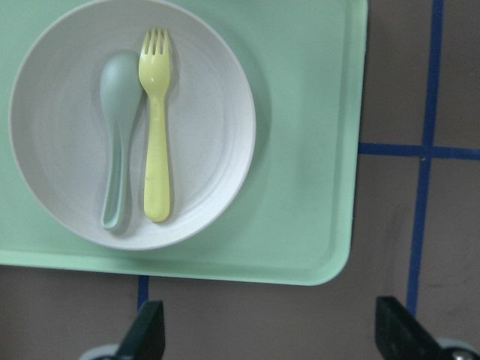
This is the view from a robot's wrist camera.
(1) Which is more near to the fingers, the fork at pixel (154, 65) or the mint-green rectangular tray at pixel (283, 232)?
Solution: mint-green rectangular tray
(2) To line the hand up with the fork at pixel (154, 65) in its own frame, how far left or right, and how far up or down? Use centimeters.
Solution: 8.3 left, 13.7 up
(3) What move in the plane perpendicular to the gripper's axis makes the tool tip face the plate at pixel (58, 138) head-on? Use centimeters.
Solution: 16.8 left, 8.0 up
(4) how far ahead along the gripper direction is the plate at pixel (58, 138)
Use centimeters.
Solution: 14.2
